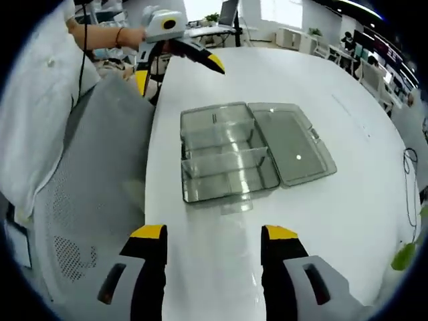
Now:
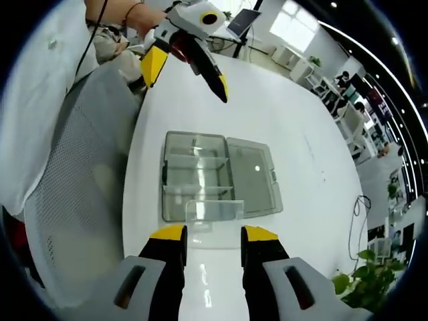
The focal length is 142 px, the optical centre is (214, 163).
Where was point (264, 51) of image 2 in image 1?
[266, 39]
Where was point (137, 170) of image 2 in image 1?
[158, 161]
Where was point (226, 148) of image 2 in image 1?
[251, 115]
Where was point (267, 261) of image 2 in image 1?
on the gripper
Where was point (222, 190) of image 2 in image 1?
[258, 159]
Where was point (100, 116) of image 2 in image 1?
[112, 119]
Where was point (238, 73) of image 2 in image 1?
[245, 56]
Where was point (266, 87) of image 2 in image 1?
[277, 61]
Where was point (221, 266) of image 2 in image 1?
hidden
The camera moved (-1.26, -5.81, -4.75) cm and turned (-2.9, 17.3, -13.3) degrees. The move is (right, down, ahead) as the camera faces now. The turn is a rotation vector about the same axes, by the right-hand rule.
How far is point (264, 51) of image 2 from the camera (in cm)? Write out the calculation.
Match in image 1: (266, 39)
Lens distortion: too large to triangulate
Estimated depth ≈ 344.4 cm
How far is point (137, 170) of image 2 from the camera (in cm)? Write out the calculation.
Match in image 1: (158, 161)
Lens distortion: too large to triangulate
Estimated depth ≈ 24.6 cm
